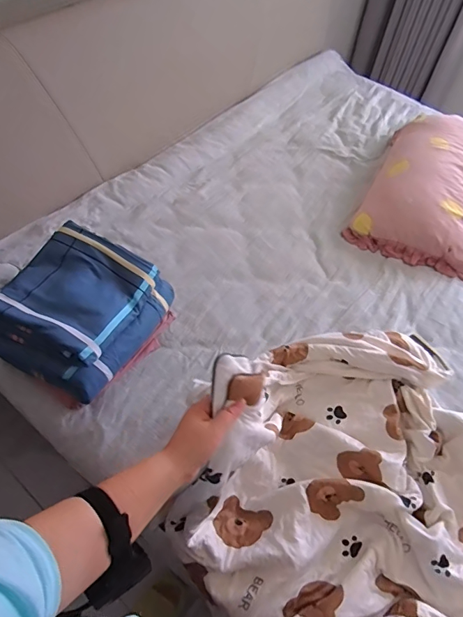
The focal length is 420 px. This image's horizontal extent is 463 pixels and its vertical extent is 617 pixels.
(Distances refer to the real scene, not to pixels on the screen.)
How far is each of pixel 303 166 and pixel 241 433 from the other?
121.6 centimetres

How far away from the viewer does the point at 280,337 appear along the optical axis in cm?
111.5

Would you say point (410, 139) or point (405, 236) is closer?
point (405, 236)

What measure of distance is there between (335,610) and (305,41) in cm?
190.9

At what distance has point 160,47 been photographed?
1.29 m

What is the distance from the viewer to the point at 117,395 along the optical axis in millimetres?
985

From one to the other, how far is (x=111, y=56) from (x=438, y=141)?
1056 mm

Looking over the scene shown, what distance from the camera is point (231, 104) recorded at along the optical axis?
1.62m

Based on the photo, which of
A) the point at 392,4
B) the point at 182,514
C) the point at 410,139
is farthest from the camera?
the point at 392,4

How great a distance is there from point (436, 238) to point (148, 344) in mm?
895

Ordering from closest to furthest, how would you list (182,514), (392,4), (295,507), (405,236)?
(182,514), (295,507), (405,236), (392,4)

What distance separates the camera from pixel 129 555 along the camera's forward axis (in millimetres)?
452

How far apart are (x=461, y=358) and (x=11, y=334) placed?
1.09m

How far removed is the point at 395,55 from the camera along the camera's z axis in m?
2.42

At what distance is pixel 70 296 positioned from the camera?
0.94 meters

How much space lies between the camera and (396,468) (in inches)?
34.08

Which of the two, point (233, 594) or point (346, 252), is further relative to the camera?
point (346, 252)

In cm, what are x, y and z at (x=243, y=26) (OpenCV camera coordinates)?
(3.9, -96.7, 146.4)

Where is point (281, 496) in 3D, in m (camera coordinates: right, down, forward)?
(0.099, 0.374, 0.845)

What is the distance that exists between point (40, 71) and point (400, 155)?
1.10 meters

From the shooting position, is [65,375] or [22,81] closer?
[65,375]

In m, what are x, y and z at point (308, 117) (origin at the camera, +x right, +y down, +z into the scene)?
(0.309, -0.766, 1.715)

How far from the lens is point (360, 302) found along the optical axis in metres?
1.20
